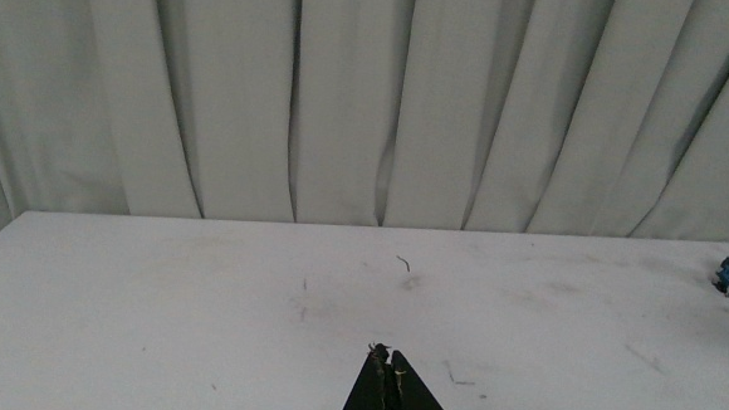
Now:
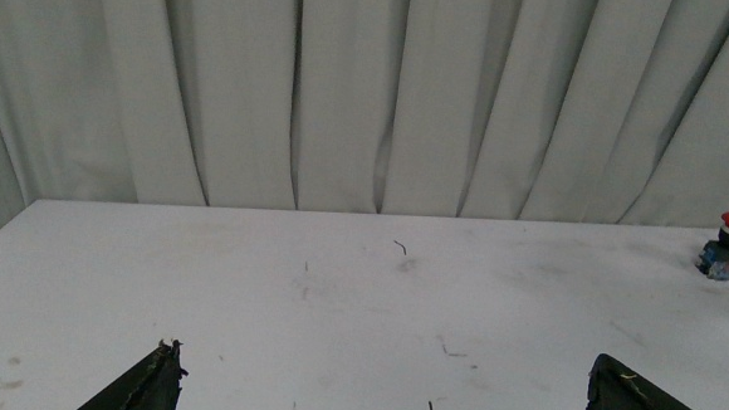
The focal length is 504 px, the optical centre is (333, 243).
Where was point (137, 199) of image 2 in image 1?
[129, 211]
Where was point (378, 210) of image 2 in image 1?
[380, 223]
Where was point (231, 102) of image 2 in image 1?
[226, 111]
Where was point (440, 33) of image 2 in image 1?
[446, 39]
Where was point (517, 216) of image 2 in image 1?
[524, 230]
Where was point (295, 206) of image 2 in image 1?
[294, 219]
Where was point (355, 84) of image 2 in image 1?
[356, 93]
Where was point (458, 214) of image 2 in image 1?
[462, 227]
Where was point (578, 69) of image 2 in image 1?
[591, 78]
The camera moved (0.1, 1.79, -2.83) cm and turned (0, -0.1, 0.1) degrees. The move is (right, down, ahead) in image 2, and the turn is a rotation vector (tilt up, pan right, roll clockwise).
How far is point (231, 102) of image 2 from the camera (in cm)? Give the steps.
Same point in image 1: (226, 111)
Lens distortion: small
Corrected for the turn = (226, 111) rotated by (0, 0.1, -0.1) degrees = (227, 111)
Shift in y = 111 - 102 = 9 px, too small to triangulate
Depth ≈ 59.9 cm
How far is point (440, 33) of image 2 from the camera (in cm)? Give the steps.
Same point in image 1: (446, 39)
Lens distortion: small
Corrected for the turn = (446, 39) rotated by (0, 0.1, -0.1) degrees = (447, 39)
Shift in x = 447 - 440 = 7 px, too small to triangulate
Depth ≈ 53.5 cm
